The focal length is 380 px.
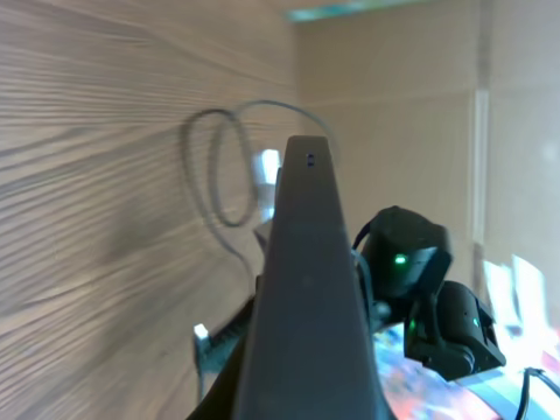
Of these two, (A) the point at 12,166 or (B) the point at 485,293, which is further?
(B) the point at 485,293

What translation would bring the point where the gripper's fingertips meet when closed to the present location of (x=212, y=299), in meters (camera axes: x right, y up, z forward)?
(-0.091, -0.090, 0.430)

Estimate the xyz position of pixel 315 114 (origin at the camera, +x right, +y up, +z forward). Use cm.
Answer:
(9.3, 25.0, 99.8)

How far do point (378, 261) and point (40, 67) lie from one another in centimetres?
30.5

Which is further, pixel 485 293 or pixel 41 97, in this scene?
pixel 485 293

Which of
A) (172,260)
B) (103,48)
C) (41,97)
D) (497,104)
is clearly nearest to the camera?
(41,97)

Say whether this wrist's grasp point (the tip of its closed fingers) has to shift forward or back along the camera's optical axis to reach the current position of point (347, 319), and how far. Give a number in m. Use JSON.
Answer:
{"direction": "back", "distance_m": 0.029}

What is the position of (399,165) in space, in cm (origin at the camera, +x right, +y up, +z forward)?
(30.3, 11.4, 96.3)

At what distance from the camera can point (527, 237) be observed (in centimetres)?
92.1

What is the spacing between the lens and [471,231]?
0.950 m

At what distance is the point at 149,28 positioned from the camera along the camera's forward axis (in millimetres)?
408

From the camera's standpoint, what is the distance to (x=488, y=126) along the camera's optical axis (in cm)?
89.3

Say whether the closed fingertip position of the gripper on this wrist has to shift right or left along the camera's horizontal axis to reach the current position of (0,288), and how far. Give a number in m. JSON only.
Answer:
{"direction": "left", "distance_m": 0.184}

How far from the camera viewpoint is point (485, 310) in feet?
1.234

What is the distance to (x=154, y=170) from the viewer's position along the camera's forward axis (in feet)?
1.345

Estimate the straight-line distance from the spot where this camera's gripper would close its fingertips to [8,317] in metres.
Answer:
0.243

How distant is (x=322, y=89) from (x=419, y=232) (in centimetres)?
73.9

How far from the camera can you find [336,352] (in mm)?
60

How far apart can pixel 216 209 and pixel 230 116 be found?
15.7cm

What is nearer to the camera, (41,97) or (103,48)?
(41,97)

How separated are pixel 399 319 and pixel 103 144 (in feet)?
1.020

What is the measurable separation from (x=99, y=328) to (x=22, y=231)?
0.111 metres

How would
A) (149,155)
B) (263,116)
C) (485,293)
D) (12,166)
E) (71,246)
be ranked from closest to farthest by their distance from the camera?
(12,166) < (71,246) < (149,155) < (263,116) < (485,293)

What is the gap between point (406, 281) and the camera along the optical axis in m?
0.316

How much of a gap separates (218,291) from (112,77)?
0.313 m

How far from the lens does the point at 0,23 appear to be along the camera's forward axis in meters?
0.253

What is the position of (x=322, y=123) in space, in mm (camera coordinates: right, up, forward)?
(112, 228, 997)
